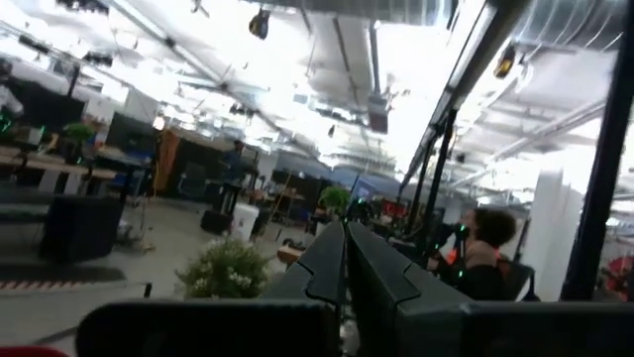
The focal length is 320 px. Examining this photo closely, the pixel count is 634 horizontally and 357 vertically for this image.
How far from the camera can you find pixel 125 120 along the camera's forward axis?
12.666 ft

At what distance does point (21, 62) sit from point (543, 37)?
5.541 meters

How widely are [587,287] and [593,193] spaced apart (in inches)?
7.35

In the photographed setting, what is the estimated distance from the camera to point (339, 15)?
7.699 ft

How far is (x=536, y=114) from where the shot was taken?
3.541 m

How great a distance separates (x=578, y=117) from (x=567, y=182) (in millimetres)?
730

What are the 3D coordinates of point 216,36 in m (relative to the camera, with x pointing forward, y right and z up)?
(3.807, -1.226, 1.729)

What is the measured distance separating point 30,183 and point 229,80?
3107 millimetres

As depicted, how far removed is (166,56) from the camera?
15.138 feet

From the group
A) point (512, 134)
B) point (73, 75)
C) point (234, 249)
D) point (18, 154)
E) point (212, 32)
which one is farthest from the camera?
point (73, 75)

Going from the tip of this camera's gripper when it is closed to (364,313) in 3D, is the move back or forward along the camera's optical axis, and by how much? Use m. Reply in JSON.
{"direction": "back", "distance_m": 0.030}

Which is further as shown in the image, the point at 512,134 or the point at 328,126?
the point at 328,126

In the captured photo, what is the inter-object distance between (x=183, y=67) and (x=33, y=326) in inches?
165.12

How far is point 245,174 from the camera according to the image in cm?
506.2

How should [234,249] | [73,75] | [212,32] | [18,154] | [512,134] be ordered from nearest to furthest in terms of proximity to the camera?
1. [234,249]
2. [18,154]
3. [212,32]
4. [512,134]
5. [73,75]

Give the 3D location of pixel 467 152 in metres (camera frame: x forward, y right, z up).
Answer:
(4.824, 2.230, 0.438)

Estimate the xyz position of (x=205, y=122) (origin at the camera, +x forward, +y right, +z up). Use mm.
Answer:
(5164, -1833, 948)

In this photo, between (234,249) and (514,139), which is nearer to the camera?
(234,249)

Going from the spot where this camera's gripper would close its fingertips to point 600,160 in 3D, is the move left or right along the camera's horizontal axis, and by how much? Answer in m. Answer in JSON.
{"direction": "right", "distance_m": 0.572}

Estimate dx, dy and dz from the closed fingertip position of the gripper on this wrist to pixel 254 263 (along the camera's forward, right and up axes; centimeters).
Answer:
(41.6, -11.7, -11.5)

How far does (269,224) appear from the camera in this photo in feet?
15.967

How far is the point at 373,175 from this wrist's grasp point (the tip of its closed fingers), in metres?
5.026

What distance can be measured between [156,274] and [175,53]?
302.6cm

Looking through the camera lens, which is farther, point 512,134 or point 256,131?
point 256,131

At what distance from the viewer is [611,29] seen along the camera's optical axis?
1.759m

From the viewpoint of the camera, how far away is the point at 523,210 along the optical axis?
4412mm

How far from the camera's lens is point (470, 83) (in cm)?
206.7
